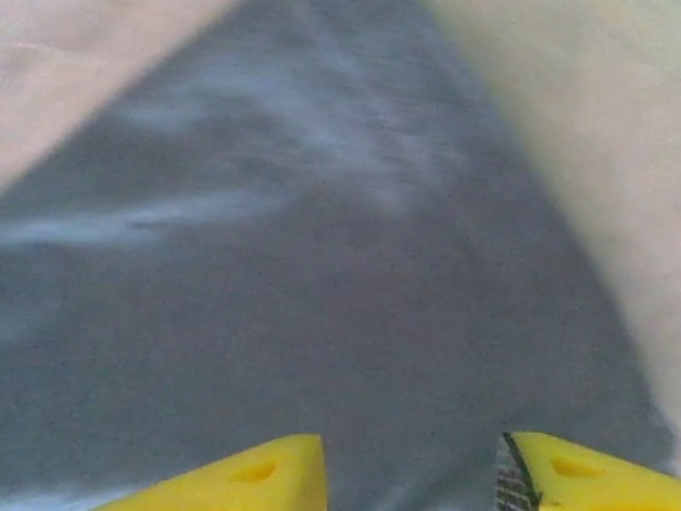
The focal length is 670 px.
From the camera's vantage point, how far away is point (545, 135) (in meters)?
0.148

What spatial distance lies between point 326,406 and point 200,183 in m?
0.067

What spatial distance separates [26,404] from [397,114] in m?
0.139

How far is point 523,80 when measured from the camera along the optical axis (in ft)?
0.477

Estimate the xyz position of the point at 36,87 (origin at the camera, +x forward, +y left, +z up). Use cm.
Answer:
(17.5, 7.7, 4.3)

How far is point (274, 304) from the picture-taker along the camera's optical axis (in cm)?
17.7

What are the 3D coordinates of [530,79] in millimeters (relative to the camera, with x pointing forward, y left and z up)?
(145, -43, 40)

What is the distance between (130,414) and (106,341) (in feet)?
0.074

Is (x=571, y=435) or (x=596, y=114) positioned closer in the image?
(x=596, y=114)

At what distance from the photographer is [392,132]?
0.511 ft

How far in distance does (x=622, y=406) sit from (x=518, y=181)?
0.204 feet

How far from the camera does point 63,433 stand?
0.673 feet

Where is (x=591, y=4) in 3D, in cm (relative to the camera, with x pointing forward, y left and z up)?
(13.7, -5.4, 5.4)

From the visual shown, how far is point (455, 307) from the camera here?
0.164 metres

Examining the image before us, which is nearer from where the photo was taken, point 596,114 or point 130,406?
point 596,114

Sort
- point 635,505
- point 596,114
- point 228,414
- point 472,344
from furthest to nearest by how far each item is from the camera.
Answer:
point 228,414 → point 472,344 → point 596,114 → point 635,505

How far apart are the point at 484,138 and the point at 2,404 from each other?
16.0 cm

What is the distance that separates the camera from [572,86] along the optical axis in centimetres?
14.3

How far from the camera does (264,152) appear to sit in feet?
0.542

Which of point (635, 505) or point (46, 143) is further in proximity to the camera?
point (46, 143)

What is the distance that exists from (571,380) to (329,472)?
69 millimetres

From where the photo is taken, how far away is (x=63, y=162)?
0.588 feet

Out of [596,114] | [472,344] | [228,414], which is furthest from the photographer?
[228,414]
